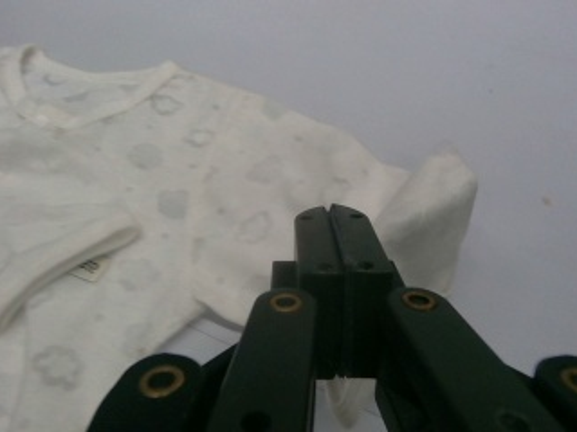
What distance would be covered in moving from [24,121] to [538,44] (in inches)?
12.47

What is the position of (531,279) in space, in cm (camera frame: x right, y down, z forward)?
(9.9, 2.6, 15.9)

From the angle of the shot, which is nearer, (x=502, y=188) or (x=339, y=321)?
(x=339, y=321)

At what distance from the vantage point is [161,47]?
0.266 m

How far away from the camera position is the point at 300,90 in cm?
23.1

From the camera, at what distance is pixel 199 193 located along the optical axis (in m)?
0.197

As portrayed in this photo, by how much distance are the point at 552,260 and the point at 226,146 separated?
163mm

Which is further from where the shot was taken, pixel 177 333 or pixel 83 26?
pixel 83 26

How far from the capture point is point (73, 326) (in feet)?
0.542

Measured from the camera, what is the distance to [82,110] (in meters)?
0.238

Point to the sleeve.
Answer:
(437, 202)

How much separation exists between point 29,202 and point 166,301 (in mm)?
101

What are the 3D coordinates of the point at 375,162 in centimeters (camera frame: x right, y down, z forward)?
(4.3, -2.6, 19.4)

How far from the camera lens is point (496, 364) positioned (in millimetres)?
57

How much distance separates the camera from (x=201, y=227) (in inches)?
7.31

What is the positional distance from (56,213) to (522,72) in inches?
10.51

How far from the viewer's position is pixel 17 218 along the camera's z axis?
19.9 centimetres

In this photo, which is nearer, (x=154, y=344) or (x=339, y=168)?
(x=154, y=344)
